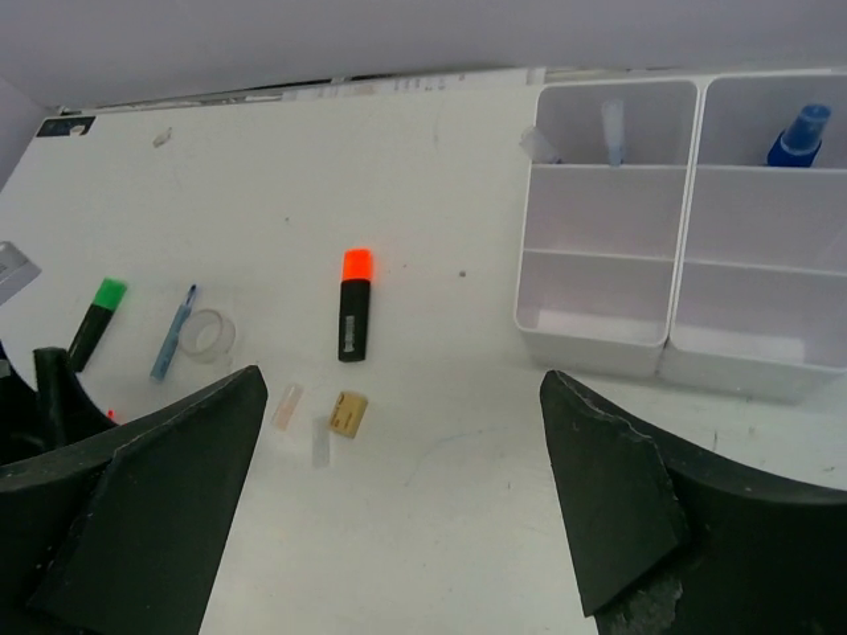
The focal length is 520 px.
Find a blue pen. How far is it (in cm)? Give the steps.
Location: (172, 331)
Edge pixels: (155, 380), (196, 285)
Apparent span = √((196 − 155)² + (380 − 285)²) = 103 px
True span ≈ 10.5 cm
Depth = focal length × true span ÷ apparent span = 520 × 10.5 ÷ 103 = 53.0 cm
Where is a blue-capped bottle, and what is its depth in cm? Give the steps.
Location: (797, 135)
Edge pixels: (786, 130), (819, 146)
Apparent span = √((819 − 786)² + (146 − 130)²) = 37 px
True span ≈ 1.9 cm
Depth = focal length × true span ÷ apparent span = 520 × 1.9 ÷ 37 = 26.7 cm
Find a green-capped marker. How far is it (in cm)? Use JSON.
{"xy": [99, 310], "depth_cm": 55.2}
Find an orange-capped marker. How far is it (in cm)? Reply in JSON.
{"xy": [354, 306], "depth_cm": 45.6}
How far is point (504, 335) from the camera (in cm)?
41.9
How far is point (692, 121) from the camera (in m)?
0.300
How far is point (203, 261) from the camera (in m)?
0.554
